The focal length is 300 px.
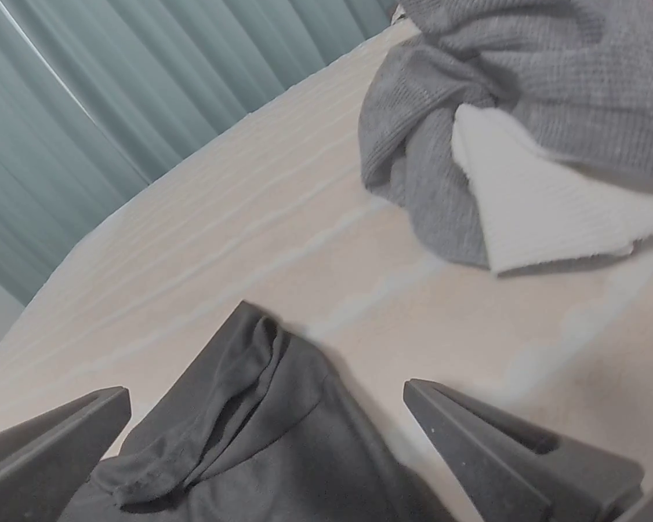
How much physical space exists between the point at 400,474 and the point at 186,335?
0.183 meters

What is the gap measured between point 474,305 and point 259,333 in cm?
10.7

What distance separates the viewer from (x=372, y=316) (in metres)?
0.162

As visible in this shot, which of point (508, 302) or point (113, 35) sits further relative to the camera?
point (113, 35)

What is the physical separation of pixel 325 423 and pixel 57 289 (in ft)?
2.870

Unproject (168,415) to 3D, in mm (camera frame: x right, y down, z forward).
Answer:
(-84, 89, 144)

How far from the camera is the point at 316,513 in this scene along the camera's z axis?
9.6 centimetres

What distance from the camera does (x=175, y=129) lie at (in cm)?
113.1

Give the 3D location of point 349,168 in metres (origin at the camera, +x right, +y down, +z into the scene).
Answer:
(0.024, -0.088, 0.285)

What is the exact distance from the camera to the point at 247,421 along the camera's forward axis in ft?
0.447

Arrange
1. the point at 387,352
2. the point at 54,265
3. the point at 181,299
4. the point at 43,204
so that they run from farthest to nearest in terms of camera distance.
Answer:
1. the point at 54,265
2. the point at 43,204
3. the point at 181,299
4. the point at 387,352

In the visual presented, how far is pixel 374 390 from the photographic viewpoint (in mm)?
133

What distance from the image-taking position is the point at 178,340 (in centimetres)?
21.6

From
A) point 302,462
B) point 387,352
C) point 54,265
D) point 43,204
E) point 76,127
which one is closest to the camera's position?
point 302,462

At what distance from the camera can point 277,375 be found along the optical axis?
13.8 centimetres

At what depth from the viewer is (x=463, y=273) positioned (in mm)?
154

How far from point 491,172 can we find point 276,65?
1.242m

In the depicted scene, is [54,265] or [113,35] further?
[54,265]

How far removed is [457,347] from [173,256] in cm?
33.6

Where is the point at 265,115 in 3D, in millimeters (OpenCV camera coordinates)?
(-150, -384, 730)

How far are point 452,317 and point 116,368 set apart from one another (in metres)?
0.272

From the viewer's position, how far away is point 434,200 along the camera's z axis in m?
0.163
